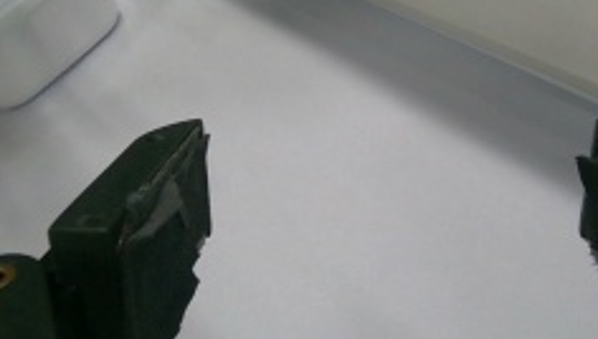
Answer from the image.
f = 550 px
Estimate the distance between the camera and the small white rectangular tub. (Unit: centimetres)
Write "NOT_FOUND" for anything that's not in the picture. About 36.5 cm.
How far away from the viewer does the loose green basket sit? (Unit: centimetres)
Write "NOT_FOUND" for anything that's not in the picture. NOT_FOUND
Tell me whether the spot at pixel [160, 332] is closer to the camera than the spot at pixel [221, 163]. Yes.
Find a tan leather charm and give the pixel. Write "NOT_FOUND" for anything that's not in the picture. NOT_FOUND
